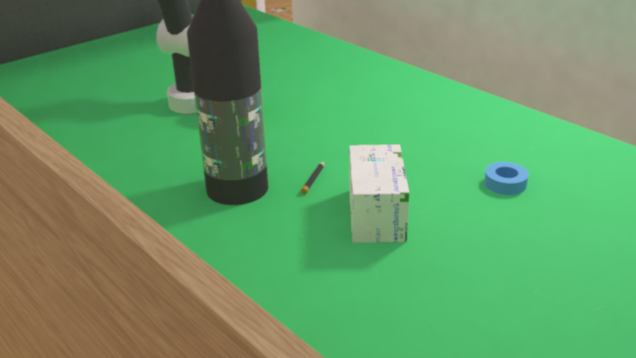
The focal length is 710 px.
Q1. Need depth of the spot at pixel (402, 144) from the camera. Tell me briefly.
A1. About 111.7 centimeters from the camera.

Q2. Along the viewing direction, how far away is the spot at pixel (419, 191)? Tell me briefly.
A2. Looks like 99.6 centimeters.

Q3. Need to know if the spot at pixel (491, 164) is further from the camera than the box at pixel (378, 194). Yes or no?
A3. Yes.

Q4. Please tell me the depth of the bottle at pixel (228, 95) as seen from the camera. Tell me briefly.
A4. Depth: 89.4 centimeters.

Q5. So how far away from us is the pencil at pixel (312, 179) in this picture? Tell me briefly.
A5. Roughly 101.3 centimeters from the viewpoint.

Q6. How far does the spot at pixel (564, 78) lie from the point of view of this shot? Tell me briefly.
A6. 136.5 centimeters, roughly.

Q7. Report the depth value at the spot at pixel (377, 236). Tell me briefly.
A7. 88.9 centimeters or so.

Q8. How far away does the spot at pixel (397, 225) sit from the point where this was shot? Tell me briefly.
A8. 88.1 centimeters.

